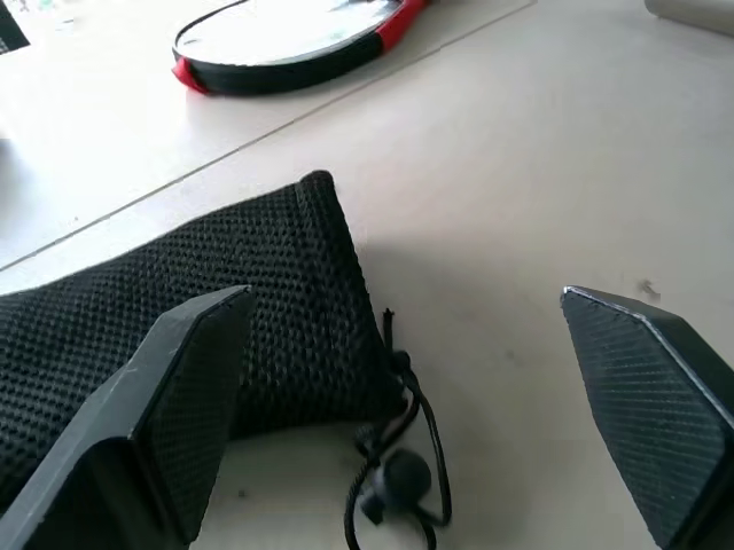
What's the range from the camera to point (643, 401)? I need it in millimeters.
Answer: Roughly 73mm.
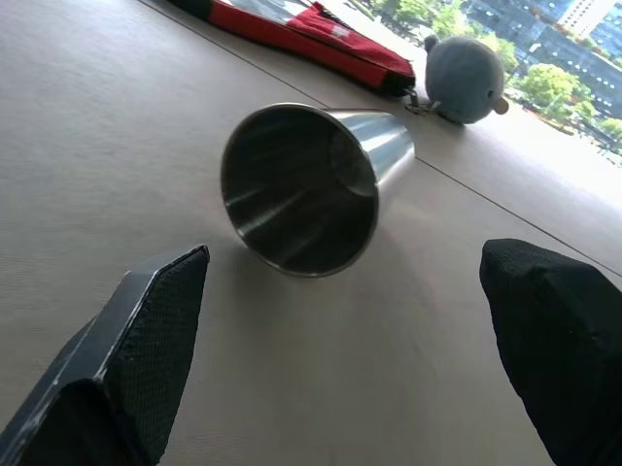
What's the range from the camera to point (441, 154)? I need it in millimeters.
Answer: Roughly 341mm.
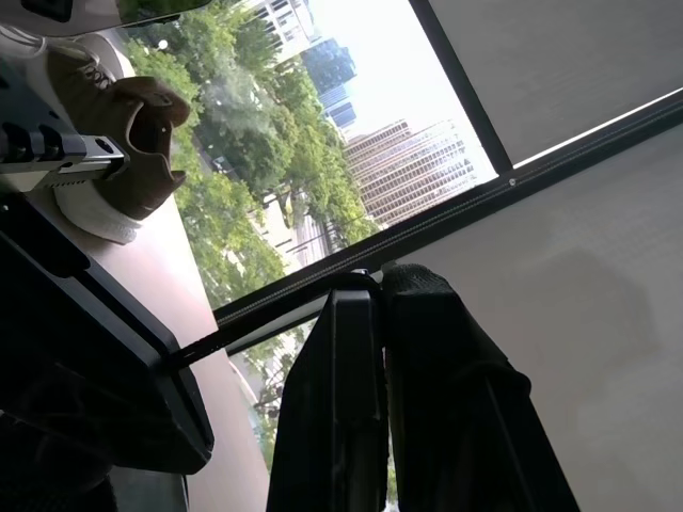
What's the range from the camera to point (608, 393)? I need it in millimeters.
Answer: Roughly 588mm.
